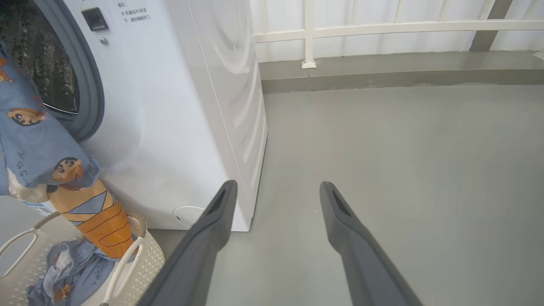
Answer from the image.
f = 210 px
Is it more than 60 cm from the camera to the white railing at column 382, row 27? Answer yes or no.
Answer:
yes
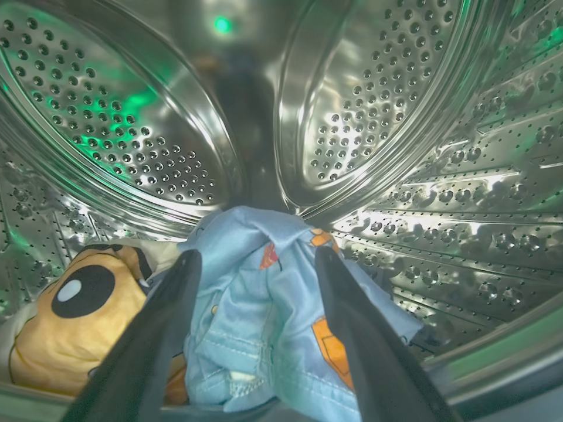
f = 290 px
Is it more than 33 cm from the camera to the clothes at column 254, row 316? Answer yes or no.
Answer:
no
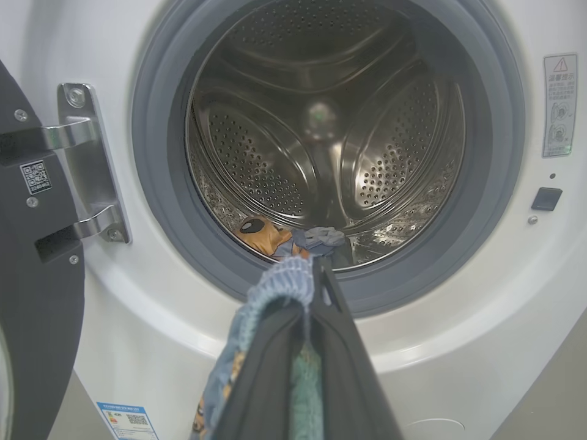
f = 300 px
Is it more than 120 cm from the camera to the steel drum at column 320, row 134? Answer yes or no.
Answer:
no
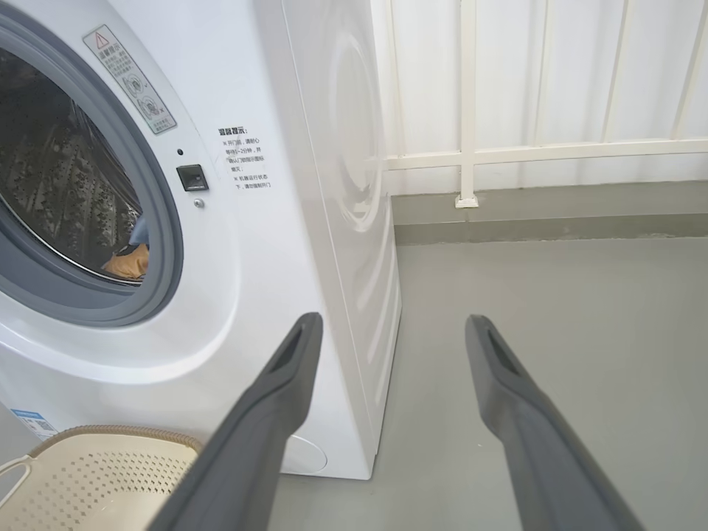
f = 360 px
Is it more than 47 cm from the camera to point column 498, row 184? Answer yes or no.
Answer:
yes
